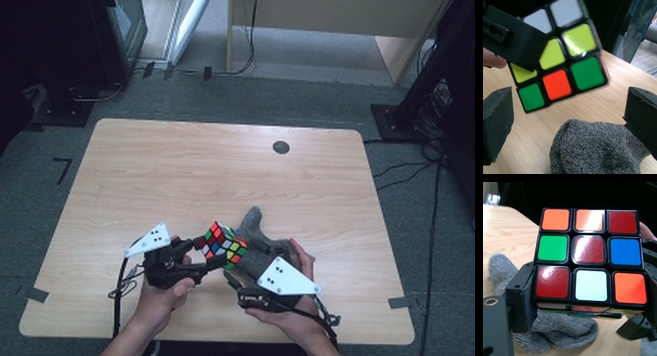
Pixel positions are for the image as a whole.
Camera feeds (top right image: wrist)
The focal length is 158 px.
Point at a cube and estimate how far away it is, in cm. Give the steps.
Pixel: (563, 61)
Endpoints: (536, 10), (570, 96)
Size in pixels = √((570 - 536)² + (96 - 10)²) = 92 px
True size ≈ 4.4 cm
Depth = focal length · true size / size in pixels = 158 · 4.4 / 92 = 7.6 cm
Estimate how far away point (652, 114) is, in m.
0.090
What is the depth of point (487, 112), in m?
0.084
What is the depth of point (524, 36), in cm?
6.8
